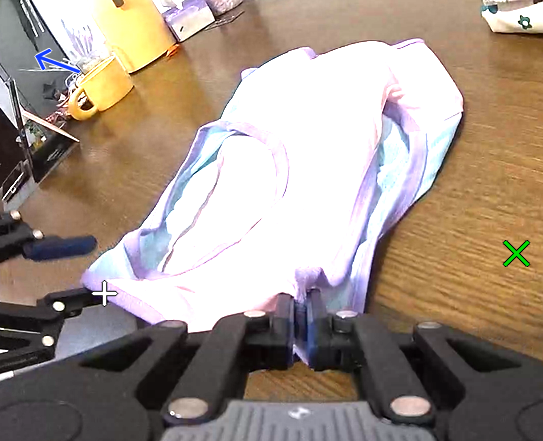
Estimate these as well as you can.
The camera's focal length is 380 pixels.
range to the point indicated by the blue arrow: 2.451 m
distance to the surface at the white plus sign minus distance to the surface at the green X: 0.069 m
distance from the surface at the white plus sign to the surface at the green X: 0.252 m
